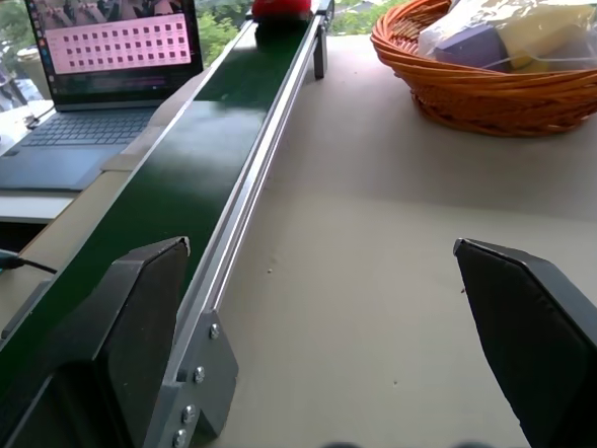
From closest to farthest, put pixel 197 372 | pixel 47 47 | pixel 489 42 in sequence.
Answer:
pixel 197 372
pixel 489 42
pixel 47 47

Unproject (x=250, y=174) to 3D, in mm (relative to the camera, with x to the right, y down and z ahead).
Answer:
(-31, -32, 262)

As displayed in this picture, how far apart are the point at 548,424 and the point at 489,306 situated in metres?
0.026

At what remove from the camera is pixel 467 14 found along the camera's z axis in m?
0.372

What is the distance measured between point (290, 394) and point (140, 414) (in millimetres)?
149

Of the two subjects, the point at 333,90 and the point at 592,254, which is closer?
the point at 592,254

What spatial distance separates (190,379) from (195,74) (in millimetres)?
654

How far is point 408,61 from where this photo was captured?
356 mm

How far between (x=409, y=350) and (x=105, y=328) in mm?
192

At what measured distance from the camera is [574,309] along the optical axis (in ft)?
0.221

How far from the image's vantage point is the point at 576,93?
0.304 metres

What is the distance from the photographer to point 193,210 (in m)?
0.229

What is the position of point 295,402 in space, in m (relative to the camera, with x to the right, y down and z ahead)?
(-0.002, 0.092, 0.201)

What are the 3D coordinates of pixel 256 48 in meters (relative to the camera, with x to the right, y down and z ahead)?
(-0.045, -0.191, 0.434)

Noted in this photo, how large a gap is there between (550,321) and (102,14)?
2.819 ft

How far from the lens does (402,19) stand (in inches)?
18.56

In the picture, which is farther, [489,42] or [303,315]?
[489,42]

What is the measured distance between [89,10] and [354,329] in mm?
785

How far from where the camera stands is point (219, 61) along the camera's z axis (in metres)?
0.423

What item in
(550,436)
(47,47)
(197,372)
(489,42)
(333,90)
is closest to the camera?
(550,436)

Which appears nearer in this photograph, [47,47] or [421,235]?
[421,235]

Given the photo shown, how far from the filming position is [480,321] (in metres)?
0.093

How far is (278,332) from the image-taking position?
23.6 cm
